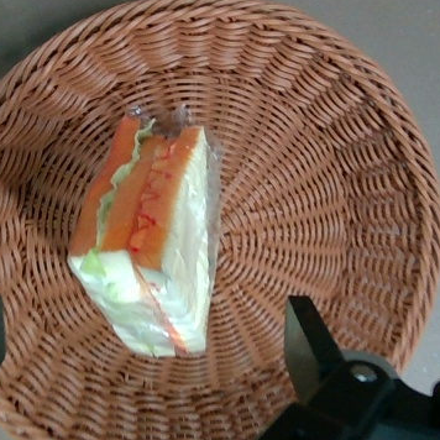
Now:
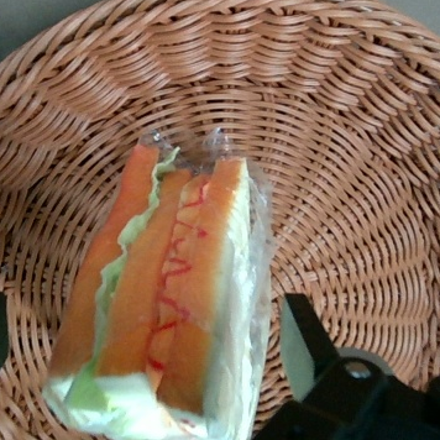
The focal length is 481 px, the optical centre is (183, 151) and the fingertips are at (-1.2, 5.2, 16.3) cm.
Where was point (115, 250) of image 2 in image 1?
[109, 186]
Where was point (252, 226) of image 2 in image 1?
[204, 173]
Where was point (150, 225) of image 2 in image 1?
[132, 171]
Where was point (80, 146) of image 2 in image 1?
[81, 118]
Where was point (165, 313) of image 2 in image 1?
[141, 222]
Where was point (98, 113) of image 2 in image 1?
[94, 93]
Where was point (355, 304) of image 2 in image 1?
[288, 237]
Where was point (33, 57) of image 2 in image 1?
[49, 53]
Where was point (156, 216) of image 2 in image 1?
[137, 166]
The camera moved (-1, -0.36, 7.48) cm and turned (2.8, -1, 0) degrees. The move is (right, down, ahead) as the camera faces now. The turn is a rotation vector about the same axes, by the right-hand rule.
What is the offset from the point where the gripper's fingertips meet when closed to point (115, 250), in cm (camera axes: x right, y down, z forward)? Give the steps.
Match in image 1: (109, 186)
Lens distortion: small
Without the rotation = (109, 186) rotated by (-2.8, 1, 0) degrees = (117, 210)
Disparity in y = 210 - 250 = -40 px
Pixels from centre = 210 - 151 = 59 px
Depth = (focal length × move down - pixels from centre × move ahead) / disparity = (481 × (-0.36) - 59 × 7.48) / (-40) = (-173.16 - 441.32) / (-40) = -614.48 / (-40) = 15.4 cm
Right of the camera = (x - centre x) × depth / focal length = (115 - 183) × 15.4 / 481 = -2.2 cm
Down from the camera = (y - centre y) × depth / focal length = (250 - 151) × 15.4 / 481 = 3.2 cm
From the fingertips = (right, down, depth) - fingertips = (-2.2, 3.2, 15.4) - (-1.2, 5.2, 16.3) = (-1.0, -2.0, -0.9) cm
Between the fingers? no
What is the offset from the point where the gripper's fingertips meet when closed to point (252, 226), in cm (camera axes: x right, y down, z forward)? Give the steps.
Match in image 1: (204, 173)
Lens distortion: small
Without the rotation = (204, 173) rotated by (-2.8, 1, 0) degrees = (213, 197)
Disparity in x = 213 - 252 = -39 px
Pixels from centre = 213 - 183 = 30 px
Depth = (focal length × move right - pixels from centre × move ahead) / disparity = (481 × (-1) - 30 × 7.48) / (-39) = (-481 - 224.4) / (-39) = -705.4 / (-39) = 18.1 cm
Right of the camera = (x - centre x) × depth / focal length = (252 - 183) × 18.1 / 481 = 2.6 cm
Down from the camera = (y - centre y) × depth / focal length = (226 - 151) × 18.1 / 481 = 2.8 cm
From the fingertips = (right, down, depth) - fingertips = (2.6, 2.8, 18.1) - (-1.2, 5.2, 16.3) = (3.8, -2.4, 1.8) cm
Between the fingers? no
